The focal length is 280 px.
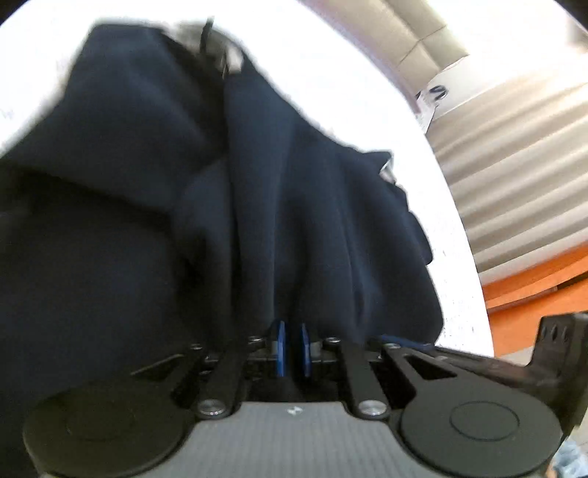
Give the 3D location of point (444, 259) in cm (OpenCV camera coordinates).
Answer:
(28.7, -0.3, 46.9)

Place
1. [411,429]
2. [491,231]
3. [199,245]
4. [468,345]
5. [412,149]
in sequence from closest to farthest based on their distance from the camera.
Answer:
[411,429], [199,245], [468,345], [412,149], [491,231]

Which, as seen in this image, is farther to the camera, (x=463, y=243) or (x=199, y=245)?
(x=463, y=243)

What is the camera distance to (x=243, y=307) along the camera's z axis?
131 millimetres

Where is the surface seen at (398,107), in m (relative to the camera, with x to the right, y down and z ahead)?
(0.436, -0.640, 0.963)

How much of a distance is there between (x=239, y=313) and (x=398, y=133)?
71.8 centimetres

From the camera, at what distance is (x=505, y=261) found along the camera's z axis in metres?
1.221

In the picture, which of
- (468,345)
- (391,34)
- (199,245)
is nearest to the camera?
(199,245)

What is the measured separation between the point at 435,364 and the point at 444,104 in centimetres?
240.8

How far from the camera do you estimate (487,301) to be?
1.246m

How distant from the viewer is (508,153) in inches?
49.90

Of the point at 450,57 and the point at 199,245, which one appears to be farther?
the point at 450,57

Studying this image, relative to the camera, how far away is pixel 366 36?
110.3cm

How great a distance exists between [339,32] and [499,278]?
159.6 centimetres

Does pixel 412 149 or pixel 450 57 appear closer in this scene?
pixel 412 149

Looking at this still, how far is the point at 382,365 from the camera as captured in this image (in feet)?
0.289

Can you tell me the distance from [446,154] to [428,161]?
45.58 inches

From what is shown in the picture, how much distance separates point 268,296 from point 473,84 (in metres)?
2.403

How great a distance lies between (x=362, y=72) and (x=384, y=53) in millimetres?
753

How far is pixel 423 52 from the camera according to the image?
1199mm

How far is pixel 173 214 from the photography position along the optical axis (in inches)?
5.25

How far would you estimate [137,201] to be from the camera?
122 millimetres

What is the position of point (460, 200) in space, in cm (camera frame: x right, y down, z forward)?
(108.7, -39.6, 153.8)
